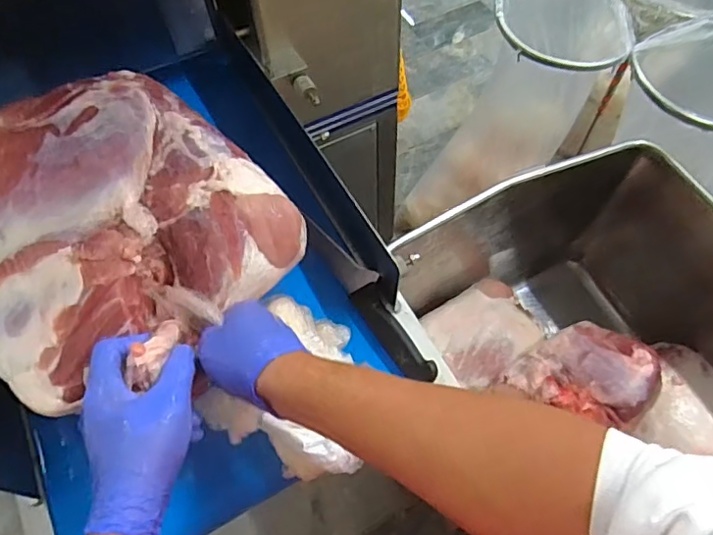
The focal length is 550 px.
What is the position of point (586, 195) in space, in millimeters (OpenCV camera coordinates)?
(574, -179, 1323)

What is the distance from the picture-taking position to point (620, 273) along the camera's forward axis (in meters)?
1.366

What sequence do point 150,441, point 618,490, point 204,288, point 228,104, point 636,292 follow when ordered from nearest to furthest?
point 618,490, point 150,441, point 204,288, point 228,104, point 636,292

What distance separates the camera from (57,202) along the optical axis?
515 millimetres

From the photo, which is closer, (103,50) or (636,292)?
(103,50)

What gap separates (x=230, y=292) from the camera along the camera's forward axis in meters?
0.527

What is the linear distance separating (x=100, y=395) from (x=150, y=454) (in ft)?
0.219

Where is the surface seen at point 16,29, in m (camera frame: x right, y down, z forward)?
(-0.411, -0.289, 0.668)

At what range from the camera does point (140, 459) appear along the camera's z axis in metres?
0.404

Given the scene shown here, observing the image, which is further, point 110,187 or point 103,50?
point 103,50

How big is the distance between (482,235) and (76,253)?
2.769ft

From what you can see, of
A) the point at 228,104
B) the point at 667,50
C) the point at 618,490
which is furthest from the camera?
the point at 667,50

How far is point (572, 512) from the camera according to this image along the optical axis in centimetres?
31.2

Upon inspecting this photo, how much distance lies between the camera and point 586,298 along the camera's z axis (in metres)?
1.471

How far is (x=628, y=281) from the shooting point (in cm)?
135.6

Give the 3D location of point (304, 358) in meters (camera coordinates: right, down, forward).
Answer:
(-0.038, 0.067, 0.417)

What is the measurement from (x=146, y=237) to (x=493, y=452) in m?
0.358

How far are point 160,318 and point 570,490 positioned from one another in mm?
386

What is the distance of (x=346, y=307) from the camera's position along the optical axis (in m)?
0.659

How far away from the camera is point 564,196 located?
1.389 m

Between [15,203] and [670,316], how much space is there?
1330 millimetres

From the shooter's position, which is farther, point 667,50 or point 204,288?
point 667,50

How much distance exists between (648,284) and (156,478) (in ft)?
4.066
